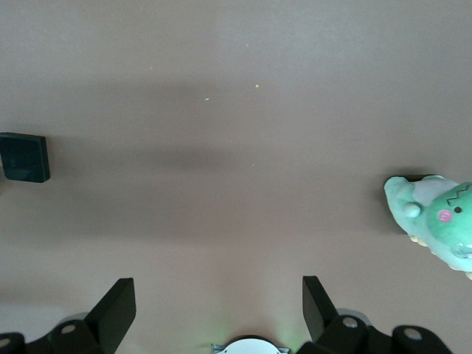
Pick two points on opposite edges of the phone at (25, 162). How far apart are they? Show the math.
True size ≈ 8.6 cm
Edges: (25, 134), (25, 181)
Apparent size = 181 - 134 = 47 px
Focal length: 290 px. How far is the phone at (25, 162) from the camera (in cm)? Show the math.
Distance = focal length * true size / apparent size = 290 * 8.6 / 47 = 53.1 cm
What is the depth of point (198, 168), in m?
0.52
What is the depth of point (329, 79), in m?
0.45
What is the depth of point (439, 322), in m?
0.64
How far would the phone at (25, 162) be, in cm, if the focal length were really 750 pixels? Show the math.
Distance = focal length * true size / apparent size = 750 * 8.6 / 47 = 137.2 cm
